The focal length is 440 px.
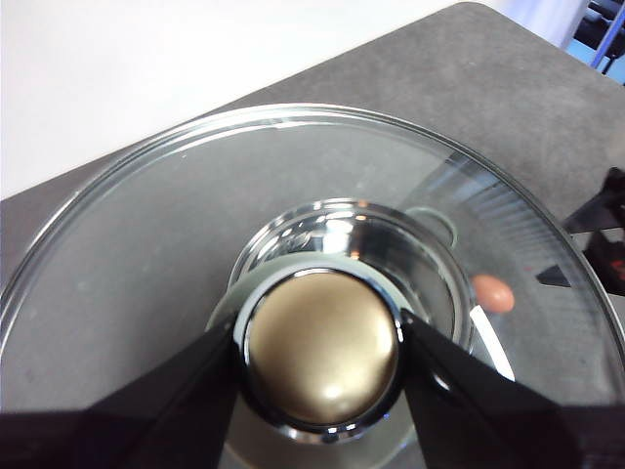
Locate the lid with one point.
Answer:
(146,245)

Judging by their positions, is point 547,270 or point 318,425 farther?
point 547,270

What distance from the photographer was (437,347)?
10.3 cm

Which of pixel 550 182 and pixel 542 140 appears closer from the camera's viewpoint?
pixel 550 182

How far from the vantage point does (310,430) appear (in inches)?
3.88

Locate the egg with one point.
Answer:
(494, 292)

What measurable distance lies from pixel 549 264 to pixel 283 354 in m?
0.162

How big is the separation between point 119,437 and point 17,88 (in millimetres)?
640

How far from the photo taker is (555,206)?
0.665 m

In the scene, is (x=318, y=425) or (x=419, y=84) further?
(x=419, y=84)

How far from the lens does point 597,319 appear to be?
0.613ft

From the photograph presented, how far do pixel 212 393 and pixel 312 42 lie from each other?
820 millimetres

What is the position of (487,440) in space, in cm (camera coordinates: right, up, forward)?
(2.8, -3.4, 7.4)

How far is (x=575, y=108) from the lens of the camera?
79.0cm

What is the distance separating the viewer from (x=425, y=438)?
10.3 centimetres

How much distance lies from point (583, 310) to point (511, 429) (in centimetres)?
15.0

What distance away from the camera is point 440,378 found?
0.092 m

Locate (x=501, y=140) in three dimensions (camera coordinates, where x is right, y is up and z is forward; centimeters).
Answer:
(30.3, 15.9, 74.3)

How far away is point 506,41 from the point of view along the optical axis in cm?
90.8
